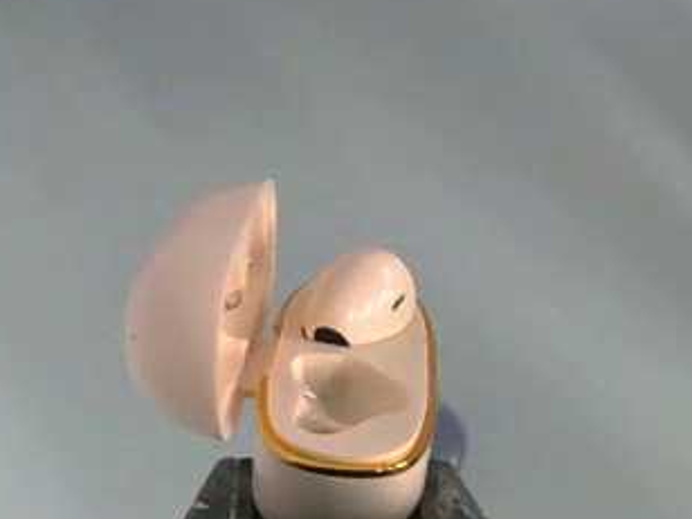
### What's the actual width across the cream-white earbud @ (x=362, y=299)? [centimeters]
About 1.5 centimeters across.

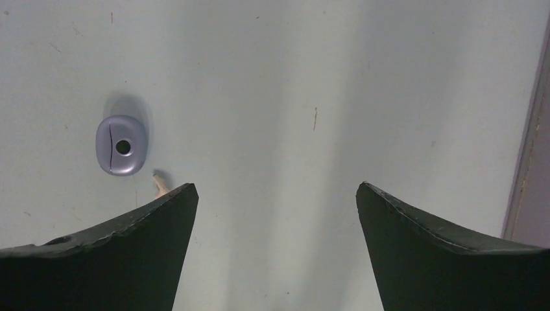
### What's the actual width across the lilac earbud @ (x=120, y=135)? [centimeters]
About 4.9 centimeters across.

